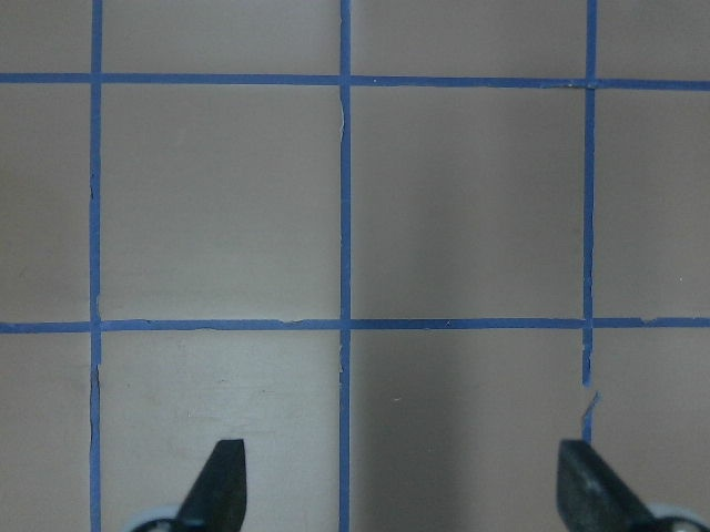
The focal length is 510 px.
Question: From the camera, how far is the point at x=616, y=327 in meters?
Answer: 0.512

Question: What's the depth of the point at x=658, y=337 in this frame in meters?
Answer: 0.514

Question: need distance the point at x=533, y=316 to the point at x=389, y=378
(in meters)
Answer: 0.154

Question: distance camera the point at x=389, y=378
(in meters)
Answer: 0.504

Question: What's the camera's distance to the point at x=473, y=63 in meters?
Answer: 0.506

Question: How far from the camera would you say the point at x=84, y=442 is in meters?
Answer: 0.494

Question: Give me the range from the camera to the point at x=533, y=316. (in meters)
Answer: 0.509

